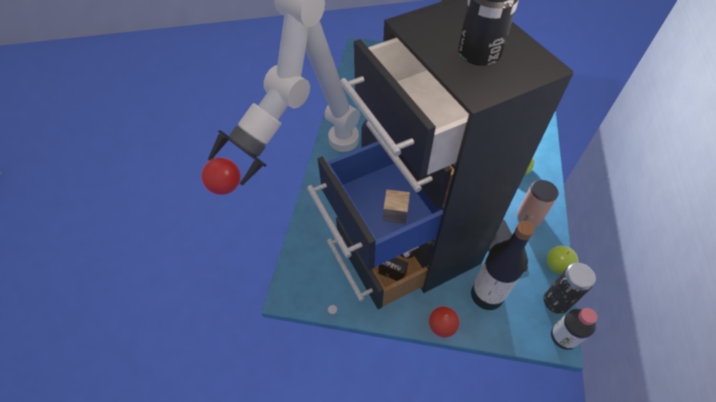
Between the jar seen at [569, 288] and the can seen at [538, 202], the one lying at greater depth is the can.
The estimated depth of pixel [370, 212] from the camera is 879 mm.
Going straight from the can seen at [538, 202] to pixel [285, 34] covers 682 mm.
